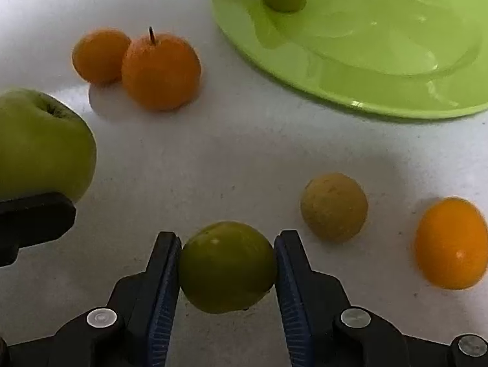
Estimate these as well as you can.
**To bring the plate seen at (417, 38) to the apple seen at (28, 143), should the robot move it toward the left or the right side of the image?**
Left.

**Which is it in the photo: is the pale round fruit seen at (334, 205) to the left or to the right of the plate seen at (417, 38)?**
Left.

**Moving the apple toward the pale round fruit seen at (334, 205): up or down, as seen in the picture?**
Down.

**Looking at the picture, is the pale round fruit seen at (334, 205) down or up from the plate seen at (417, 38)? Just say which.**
Down.

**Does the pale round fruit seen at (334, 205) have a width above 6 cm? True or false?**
False.

